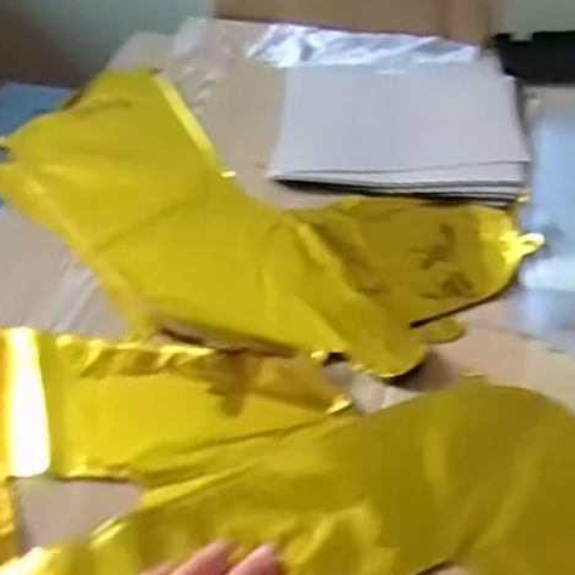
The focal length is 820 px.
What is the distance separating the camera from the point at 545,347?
1.692 feet

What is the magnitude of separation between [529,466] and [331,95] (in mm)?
406

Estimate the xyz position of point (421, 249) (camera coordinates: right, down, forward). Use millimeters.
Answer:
(97, -28, 593)

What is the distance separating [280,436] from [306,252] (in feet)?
0.528

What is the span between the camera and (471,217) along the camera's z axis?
60.8cm

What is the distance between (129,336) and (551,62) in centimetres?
48.8

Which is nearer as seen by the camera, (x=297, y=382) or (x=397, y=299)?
(x=297, y=382)

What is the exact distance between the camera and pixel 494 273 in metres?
0.565

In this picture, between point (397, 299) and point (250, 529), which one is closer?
point (250, 529)

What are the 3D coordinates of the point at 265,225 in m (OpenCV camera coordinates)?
(-0.017, -0.047, 0.623)

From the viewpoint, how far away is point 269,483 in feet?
1.503

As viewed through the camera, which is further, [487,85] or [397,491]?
[487,85]

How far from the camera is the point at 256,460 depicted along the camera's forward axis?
0.474 metres

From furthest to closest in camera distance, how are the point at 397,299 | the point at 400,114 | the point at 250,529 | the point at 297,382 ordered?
the point at 400,114
the point at 397,299
the point at 297,382
the point at 250,529

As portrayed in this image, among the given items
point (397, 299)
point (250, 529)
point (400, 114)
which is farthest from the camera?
point (400, 114)

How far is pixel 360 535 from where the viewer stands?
42.7cm

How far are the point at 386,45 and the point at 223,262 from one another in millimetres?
354

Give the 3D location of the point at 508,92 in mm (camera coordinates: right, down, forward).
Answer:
(196, -172, 722)

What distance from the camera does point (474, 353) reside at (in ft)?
1.689

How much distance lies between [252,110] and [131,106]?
0.362ft

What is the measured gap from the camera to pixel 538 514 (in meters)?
0.430

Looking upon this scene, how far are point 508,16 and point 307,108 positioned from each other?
0.790 feet

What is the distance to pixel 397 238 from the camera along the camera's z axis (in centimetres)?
60.6
